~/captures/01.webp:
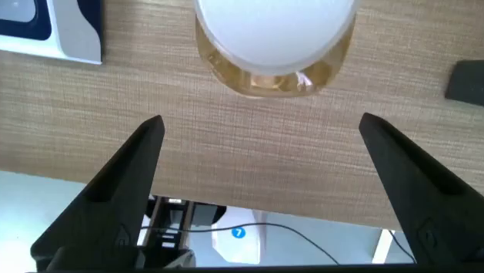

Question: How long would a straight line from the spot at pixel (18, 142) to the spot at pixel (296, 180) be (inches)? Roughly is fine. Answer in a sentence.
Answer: The distance separating the spot at pixel (18, 142) and the spot at pixel (296, 180) is roughly 12 in.

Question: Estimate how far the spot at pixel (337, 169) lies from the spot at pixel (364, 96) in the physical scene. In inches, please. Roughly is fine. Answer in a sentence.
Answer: The Euclidean distance from the spot at pixel (364, 96) to the spot at pixel (337, 169) measures 3 in.

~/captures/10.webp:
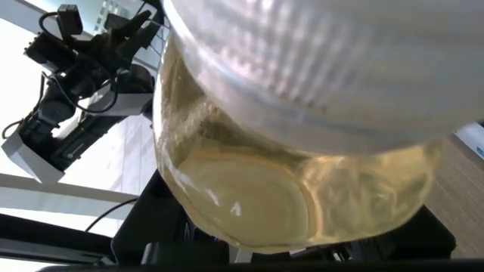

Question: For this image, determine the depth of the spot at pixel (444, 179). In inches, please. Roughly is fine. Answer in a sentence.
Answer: Relative to the camera, the spot at pixel (444, 179) sits at a depth of 12 in.

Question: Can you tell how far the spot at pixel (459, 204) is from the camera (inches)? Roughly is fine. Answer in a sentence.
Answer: Seen from the camera, the spot at pixel (459, 204) lies at a depth of 11 in.

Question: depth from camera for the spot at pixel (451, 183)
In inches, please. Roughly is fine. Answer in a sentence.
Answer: Measured from the camera, the spot at pixel (451, 183) is 11 in away.

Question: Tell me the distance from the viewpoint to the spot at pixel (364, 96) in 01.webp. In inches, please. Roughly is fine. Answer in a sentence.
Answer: Relative to the camera, the spot at pixel (364, 96) in 01.webp sits at a depth of 9 in.

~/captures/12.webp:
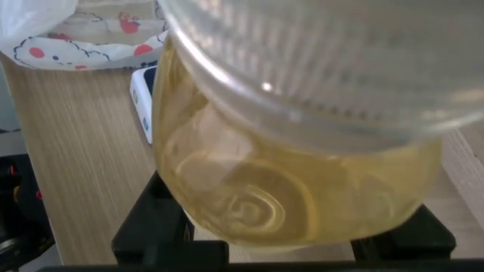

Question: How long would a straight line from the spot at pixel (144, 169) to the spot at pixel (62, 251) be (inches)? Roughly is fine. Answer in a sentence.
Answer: The spot at pixel (144, 169) and the spot at pixel (62, 251) sit about 5 in from each other.

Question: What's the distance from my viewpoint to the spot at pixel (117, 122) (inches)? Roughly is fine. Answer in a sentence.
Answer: From the lens, the spot at pixel (117, 122) is about 14 in away.

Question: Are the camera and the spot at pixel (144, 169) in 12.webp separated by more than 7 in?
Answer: Yes

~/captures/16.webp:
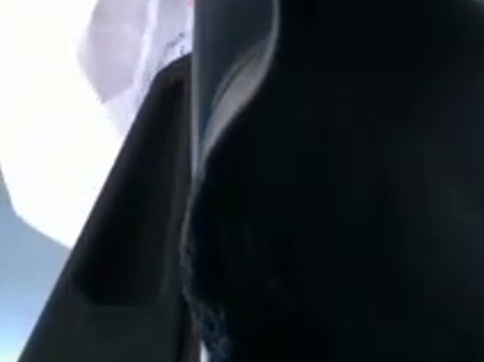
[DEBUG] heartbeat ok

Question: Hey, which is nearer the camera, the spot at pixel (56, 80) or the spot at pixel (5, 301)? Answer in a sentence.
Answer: Of the spot at pixel (56, 80) and the spot at pixel (5, 301), the camera is closer to the spot at pixel (56, 80).

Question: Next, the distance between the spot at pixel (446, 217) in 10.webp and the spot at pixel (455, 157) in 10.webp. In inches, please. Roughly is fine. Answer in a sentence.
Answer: The vector from the spot at pixel (446, 217) in 10.webp to the spot at pixel (455, 157) in 10.webp has a length of 3 in.

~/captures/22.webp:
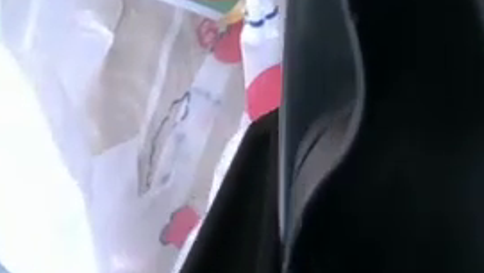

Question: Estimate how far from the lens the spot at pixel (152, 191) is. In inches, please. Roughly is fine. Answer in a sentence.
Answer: The distance between the camera and the spot at pixel (152, 191) comes out to 13 in.

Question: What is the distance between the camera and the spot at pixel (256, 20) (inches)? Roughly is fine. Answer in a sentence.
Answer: In this image, the depth of the spot at pixel (256, 20) is roughly 8 in.

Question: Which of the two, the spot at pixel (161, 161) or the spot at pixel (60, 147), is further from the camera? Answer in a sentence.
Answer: Checking the spot at pixel (161, 161) against the spot at pixel (60, 147), the farther from the camera turns out to be the spot at pixel (161, 161).

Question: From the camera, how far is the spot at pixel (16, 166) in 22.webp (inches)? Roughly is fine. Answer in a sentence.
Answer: Seen from the camera, the spot at pixel (16, 166) in 22.webp lies at a depth of 11 in.

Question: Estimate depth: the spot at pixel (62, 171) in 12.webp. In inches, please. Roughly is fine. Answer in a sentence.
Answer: Relative to the camera, the spot at pixel (62, 171) in 12.webp sits at a depth of 12 in.

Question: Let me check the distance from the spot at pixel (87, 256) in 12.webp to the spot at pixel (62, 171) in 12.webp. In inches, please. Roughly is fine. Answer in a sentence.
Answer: In the real scene, the spot at pixel (87, 256) in 12.webp and the spot at pixel (62, 171) in 12.webp are separated by 4 in, point to point.

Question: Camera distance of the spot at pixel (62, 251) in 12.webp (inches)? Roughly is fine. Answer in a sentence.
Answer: Looking through the camera, the spot at pixel (62, 251) in 12.webp is about 11 in away.

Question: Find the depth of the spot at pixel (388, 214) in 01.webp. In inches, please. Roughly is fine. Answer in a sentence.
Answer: The spot at pixel (388, 214) in 01.webp lies at roughly 10 in from the camera.

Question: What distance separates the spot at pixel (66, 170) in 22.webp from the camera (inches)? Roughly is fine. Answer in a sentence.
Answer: The spot at pixel (66, 170) in 22.webp appears at a camera distance of 11 in.

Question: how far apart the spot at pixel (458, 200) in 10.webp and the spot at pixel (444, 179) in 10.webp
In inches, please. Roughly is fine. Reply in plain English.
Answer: Straight-line distance, the spot at pixel (458, 200) in 10.webp to the spot at pixel (444, 179) in 10.webp: 1 in.

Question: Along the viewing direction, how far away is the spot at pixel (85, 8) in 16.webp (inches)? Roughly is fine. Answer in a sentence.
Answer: The depth of the spot at pixel (85, 8) in 16.webp is 19 in.

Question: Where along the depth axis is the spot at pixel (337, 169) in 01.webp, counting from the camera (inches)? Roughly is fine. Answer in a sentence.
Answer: The estimated depth of the spot at pixel (337, 169) in 01.webp from the camera is 10 in.

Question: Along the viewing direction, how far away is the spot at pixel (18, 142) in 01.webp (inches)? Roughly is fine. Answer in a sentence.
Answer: The spot at pixel (18, 142) in 01.webp lies at roughly 11 in from the camera.

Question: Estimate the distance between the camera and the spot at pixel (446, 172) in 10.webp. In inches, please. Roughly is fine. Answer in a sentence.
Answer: The spot at pixel (446, 172) in 10.webp lies at roughly 12 in from the camera.

